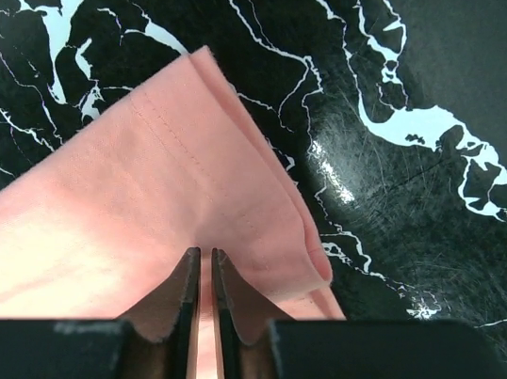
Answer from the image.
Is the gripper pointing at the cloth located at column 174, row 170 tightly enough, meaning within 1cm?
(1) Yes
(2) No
2
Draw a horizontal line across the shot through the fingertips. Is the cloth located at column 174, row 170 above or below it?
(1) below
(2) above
2
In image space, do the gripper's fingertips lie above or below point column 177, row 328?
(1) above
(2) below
1
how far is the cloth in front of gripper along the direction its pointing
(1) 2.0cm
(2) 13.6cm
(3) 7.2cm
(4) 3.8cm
1
